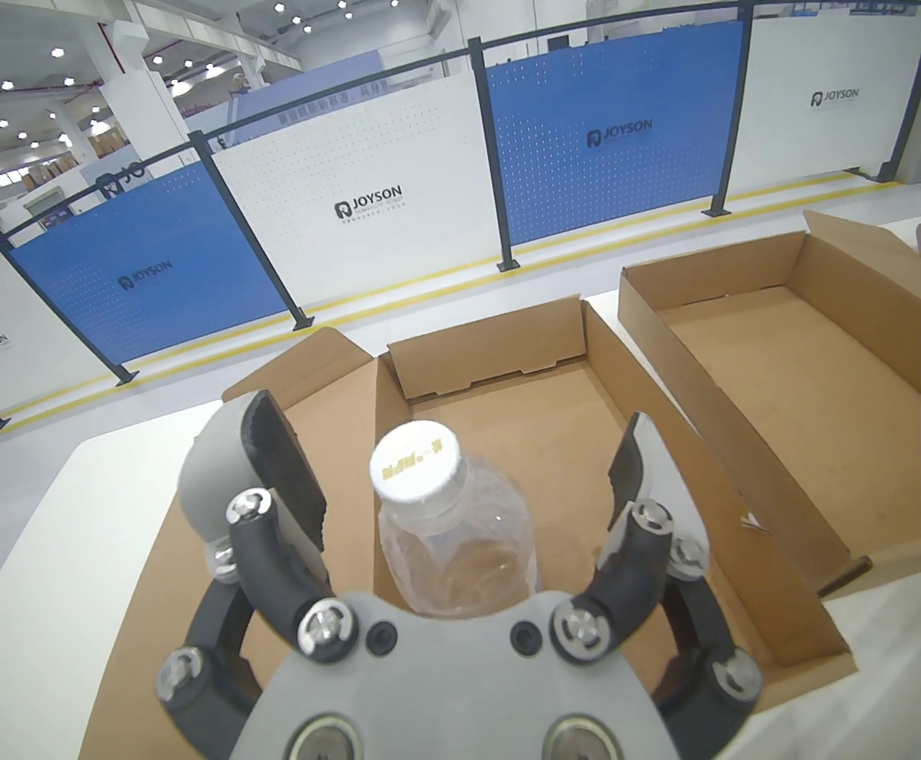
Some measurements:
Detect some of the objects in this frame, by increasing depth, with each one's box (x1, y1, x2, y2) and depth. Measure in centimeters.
brown cardboard box: [81, 298, 856, 760], 35.0 cm
blue barrier panel: [489, 22, 742, 244], 187.9 cm
white barrier panel: [214, 72, 501, 304], 196.2 cm
blue barrier panel: [225, 50, 387, 146], 203.6 cm
blue barrier panel: [12, 163, 285, 363], 204.0 cm
white barrier panel: [78, 144, 153, 191], 209.5 cm

